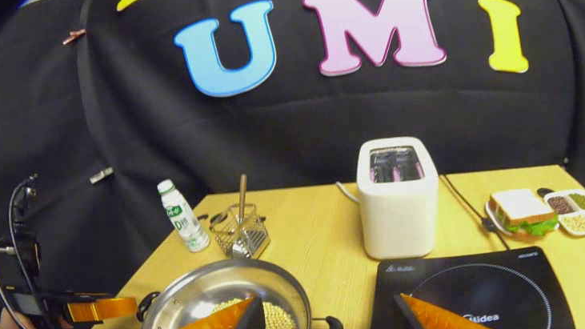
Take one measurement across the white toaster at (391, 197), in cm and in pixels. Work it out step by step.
Actual span ≈ 12.5 cm
Edges: (358, 200), (438, 195)
Span in pixels = sqrt((438 - 358)^2 + (200 - 195)^2) = 80 px
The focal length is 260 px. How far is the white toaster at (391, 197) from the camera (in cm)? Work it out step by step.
Depth = focal length * actual span / span in pixels = 260 * 12.5 / 80 = 40.6 cm
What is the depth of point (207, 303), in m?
0.38
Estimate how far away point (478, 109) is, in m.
0.68
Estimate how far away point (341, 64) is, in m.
0.67
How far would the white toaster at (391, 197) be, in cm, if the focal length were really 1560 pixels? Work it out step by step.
Depth = focal length * actual span / span in pixels = 1560 * 12.5 / 80 = 243.8 cm
